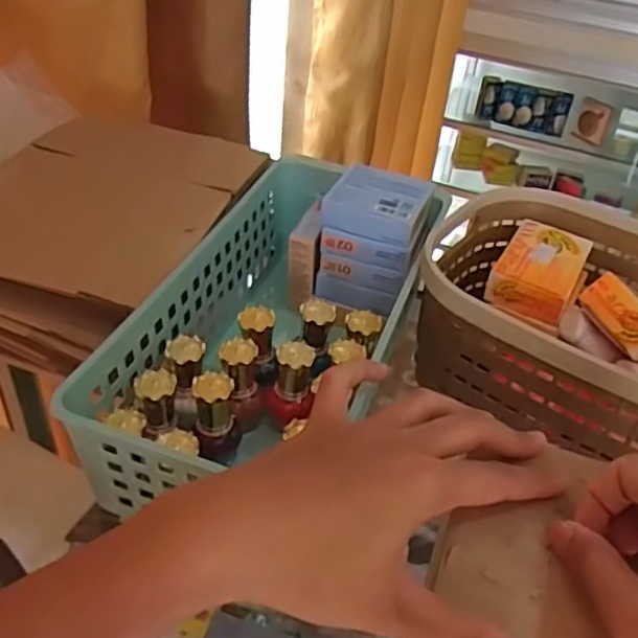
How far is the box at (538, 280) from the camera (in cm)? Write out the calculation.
Edge pixels: (555, 227), (518, 318)
Real size ≈ 6.6 cm
Apparent size = √((555 - 518)² + (318 - 227)²) = 98 px
Focal length ≈ 670 px
Depth = focal length · real size / apparent size = 670 · 6.6 / 98 = 45.1 cm
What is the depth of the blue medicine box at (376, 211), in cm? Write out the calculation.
Edge pixels: (324, 196), (422, 222)
Real size ≈ 7.1 cm
Apparent size = √((422 - 324)² + (222 - 196)²) = 101 px
Depth = focal length · real size / apparent size = 670 · 7.1 / 101 = 47.1 cm
